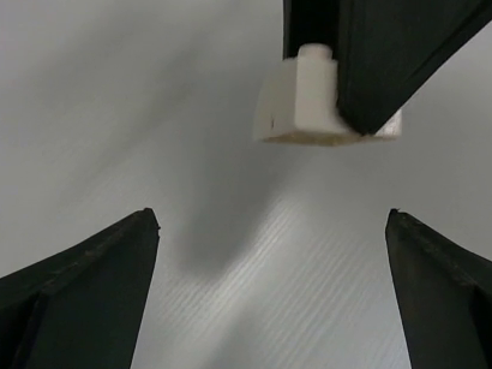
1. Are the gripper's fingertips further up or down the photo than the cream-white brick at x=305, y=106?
down
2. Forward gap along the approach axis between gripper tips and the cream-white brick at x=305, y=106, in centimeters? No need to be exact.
1
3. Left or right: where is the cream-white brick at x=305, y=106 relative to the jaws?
right
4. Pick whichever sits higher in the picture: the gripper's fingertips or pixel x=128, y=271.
the gripper's fingertips
